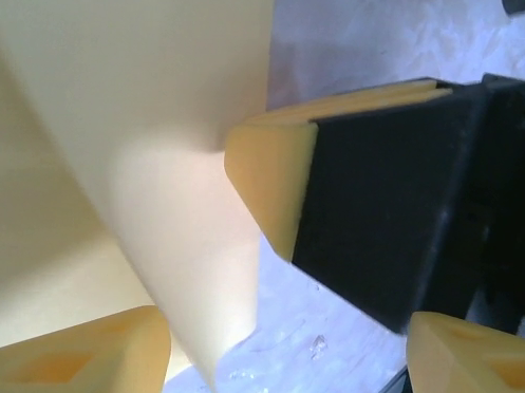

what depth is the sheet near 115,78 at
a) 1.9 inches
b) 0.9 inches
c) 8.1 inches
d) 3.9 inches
d)
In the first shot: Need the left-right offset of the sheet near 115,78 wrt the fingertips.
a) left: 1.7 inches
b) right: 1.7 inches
a)
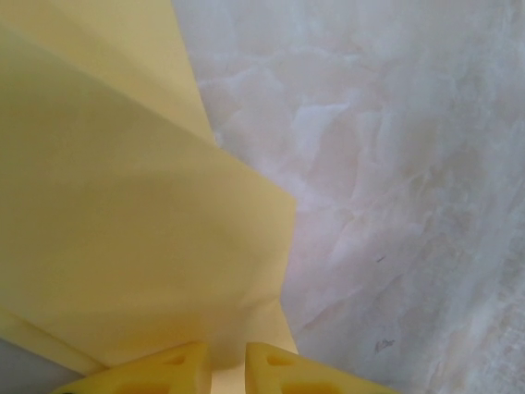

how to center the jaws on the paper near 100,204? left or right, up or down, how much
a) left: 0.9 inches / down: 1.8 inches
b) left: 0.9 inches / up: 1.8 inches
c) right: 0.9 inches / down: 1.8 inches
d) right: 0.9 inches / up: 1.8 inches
b)
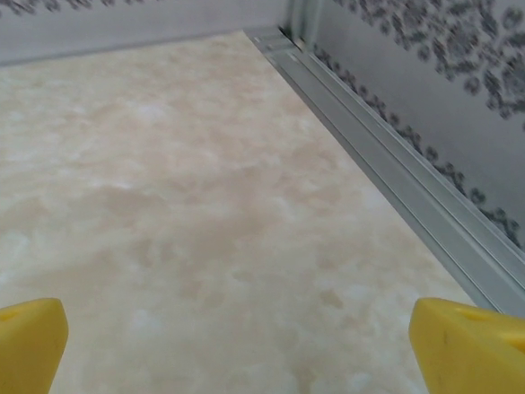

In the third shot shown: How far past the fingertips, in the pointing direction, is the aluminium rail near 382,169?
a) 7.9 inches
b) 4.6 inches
a)
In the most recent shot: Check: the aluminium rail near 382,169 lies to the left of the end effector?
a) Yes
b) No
b)
